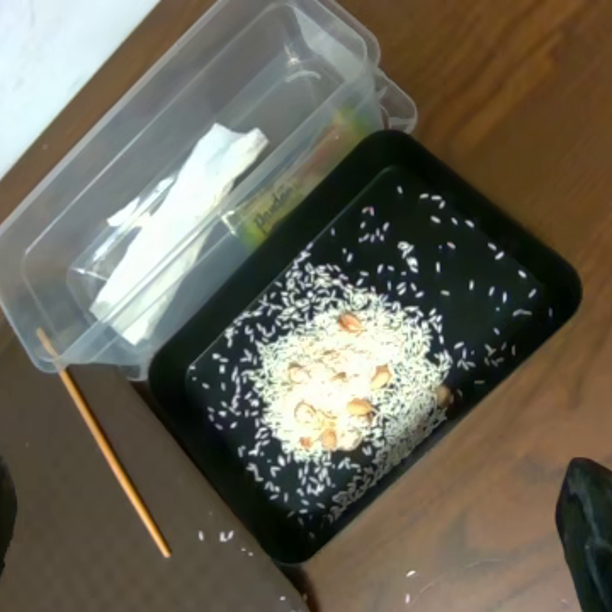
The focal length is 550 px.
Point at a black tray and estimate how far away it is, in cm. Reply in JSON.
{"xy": [509, 279], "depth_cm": 38.2}
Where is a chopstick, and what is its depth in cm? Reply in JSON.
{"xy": [73, 388], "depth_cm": 49.1}
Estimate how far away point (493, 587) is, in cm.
35.0
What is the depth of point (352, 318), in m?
0.414
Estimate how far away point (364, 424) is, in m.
0.396
